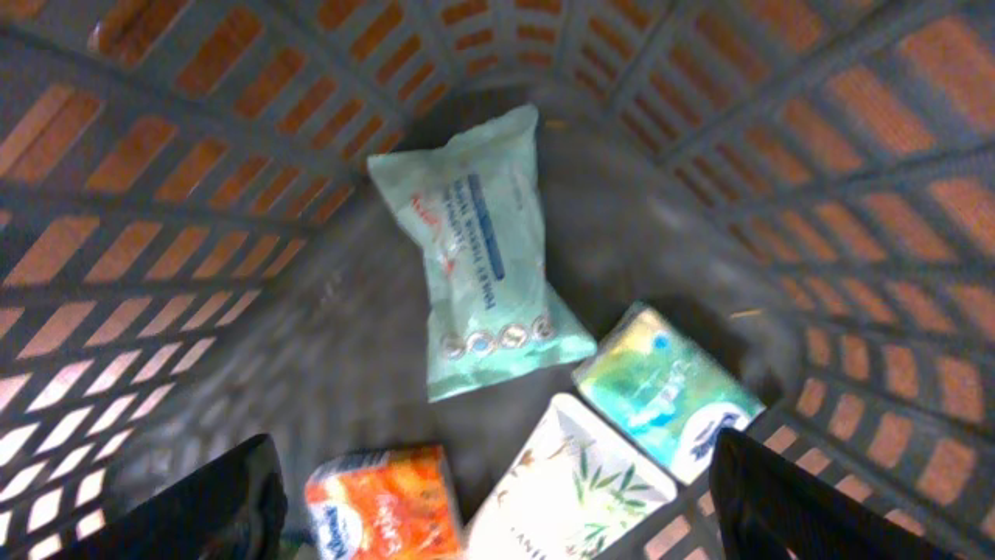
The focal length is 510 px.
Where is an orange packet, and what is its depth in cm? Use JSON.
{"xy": [378, 492], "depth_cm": 25.8}
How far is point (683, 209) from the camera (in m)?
0.245
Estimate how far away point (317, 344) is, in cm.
27.7
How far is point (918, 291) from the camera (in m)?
0.155
